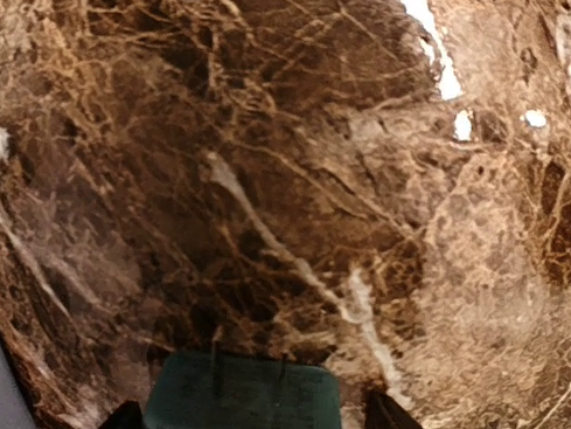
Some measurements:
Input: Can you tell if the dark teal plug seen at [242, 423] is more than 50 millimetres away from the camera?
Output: yes
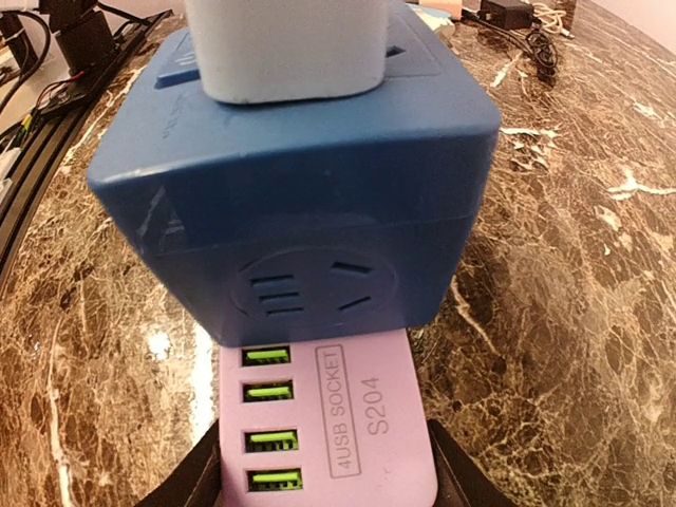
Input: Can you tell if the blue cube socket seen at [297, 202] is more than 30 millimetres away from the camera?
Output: yes
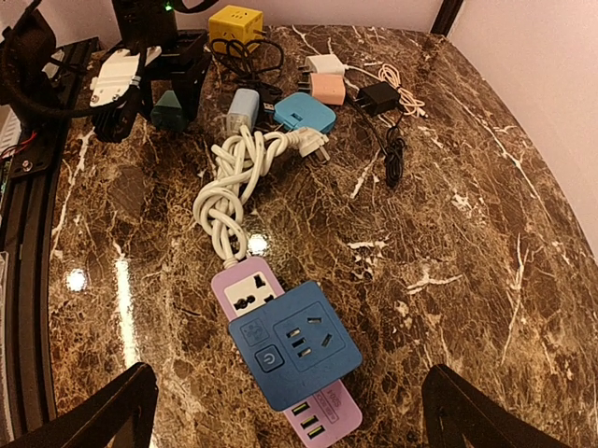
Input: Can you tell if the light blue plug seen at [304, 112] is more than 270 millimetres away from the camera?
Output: yes
